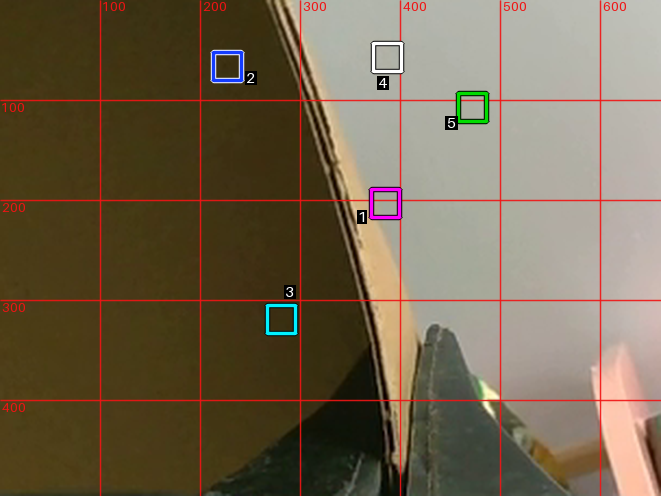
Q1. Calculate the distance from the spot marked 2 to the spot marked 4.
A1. 50.7 centimeters

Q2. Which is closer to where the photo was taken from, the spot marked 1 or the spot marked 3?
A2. the spot marked 3

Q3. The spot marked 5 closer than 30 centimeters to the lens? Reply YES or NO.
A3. NO

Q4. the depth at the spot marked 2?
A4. 14.7 centimeters

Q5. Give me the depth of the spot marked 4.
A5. 63.8 centimeters

